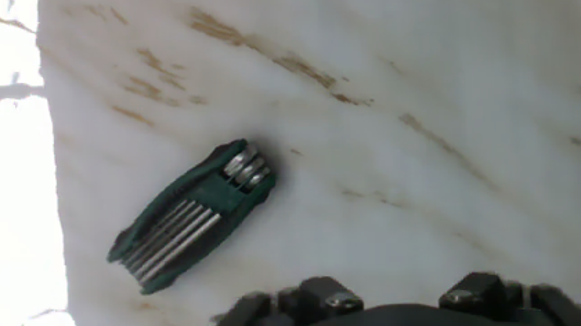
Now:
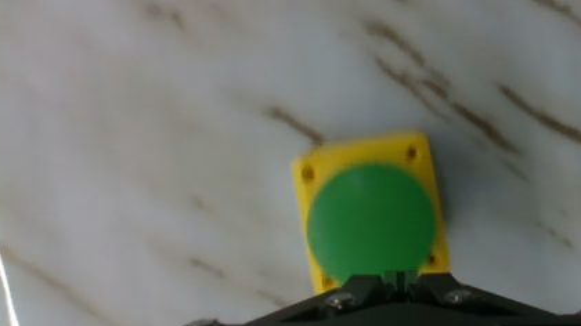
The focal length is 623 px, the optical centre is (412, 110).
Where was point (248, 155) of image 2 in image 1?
out of view
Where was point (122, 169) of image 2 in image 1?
[521, 61]
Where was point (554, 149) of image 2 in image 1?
out of view
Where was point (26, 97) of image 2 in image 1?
out of view
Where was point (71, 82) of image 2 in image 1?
out of view
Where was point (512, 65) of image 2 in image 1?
out of view
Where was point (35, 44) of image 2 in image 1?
out of view
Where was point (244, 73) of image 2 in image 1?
out of view
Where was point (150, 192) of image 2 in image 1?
[543, 84]
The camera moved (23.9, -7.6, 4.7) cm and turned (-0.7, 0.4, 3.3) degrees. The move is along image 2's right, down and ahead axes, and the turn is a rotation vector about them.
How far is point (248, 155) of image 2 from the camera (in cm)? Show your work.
Match in image 1: out of view, so can't triangulate
Estimated depth ~ 37.3 cm
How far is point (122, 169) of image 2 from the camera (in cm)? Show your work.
Match in image 1: (521, 61)
Lens distortion: small
Without the rotation = (521, 61) rotated by (0.7, -0.4, -3.3) degrees = (513, 47)
Shift in x = 513 - 122 = 391 px
Pixels from centre = 513 - 412 = 101 px
Depth = (focal length * move right - pixels from centre * move ahead) / shift = (623 * 23.9 - 101 * 4.7) / 391 = (14889.7 - 474.7) / 391 = 14415 / 391 = 36.9 cm
